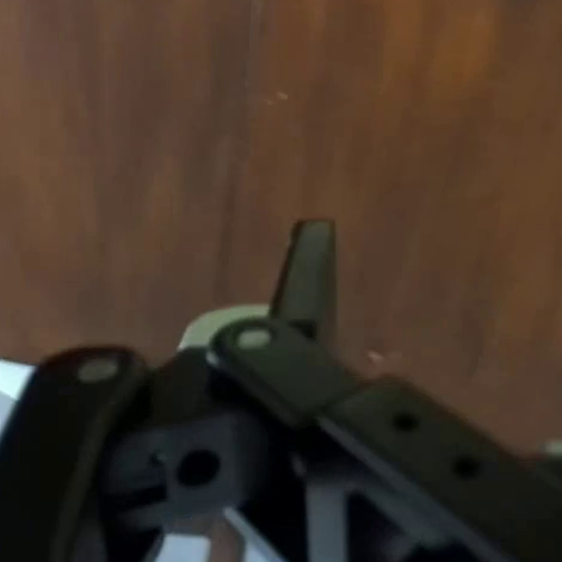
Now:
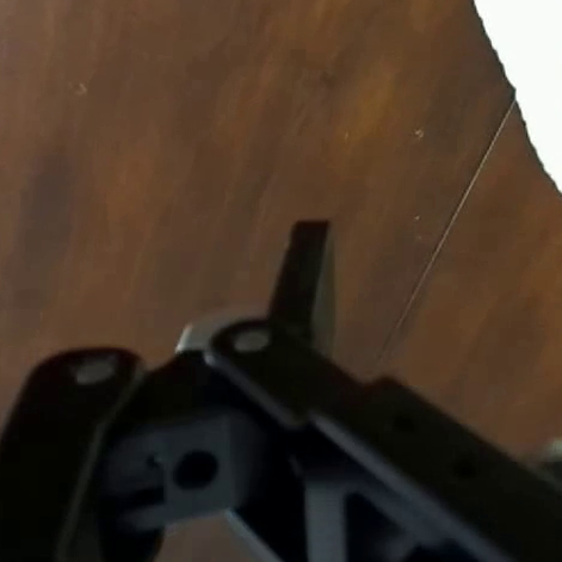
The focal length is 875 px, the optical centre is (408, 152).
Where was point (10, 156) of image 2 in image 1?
out of view
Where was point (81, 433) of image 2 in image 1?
on the gripper
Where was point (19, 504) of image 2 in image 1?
on the gripper
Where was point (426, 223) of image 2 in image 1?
out of view
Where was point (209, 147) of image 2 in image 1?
out of view
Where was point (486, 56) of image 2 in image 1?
out of view
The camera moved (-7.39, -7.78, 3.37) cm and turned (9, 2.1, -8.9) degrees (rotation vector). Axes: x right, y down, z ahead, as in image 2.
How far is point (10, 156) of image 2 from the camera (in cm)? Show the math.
Same point in image 1: out of view, so can't triangulate
Estimated depth ≈ 34.1 cm
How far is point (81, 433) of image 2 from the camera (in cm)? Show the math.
Same point in image 1: it moves with the camera, so can't triangulate
Estimated depth ≈ 9.6 cm
